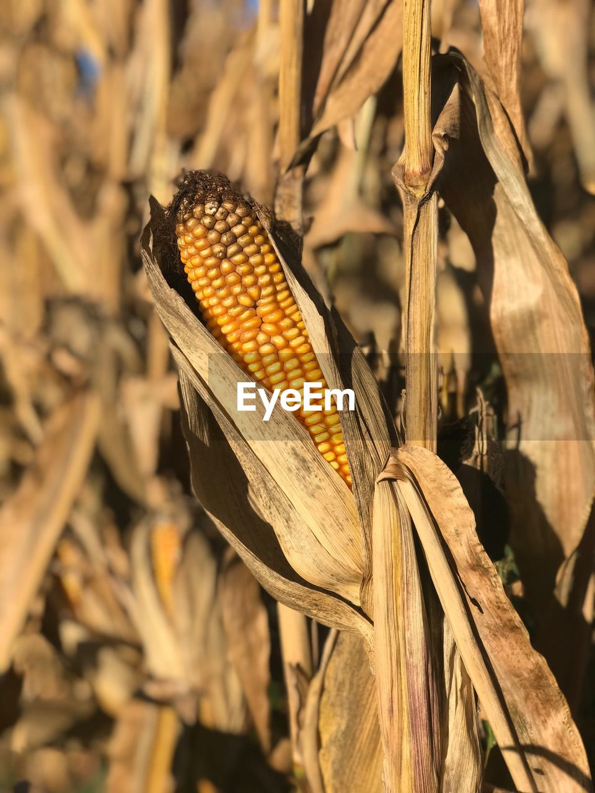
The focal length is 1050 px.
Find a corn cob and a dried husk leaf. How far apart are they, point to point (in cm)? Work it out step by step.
Corn cob: at (251, 300), depth ~ 49.0 cm
Dried husk leaf: at (280, 461), depth ~ 48.3 cm
Difference across the image ~ 7.6 cm
Depth difference = 49.0 - 48.3 = 0.7 cm
Total distance = sqrt(difference across the image**2 + depth difference**2) = sqrt(7.6**2 + 0.7**2) = 7.6 cm
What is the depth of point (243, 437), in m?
0.488
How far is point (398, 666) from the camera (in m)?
0.463
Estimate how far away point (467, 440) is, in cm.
52.9
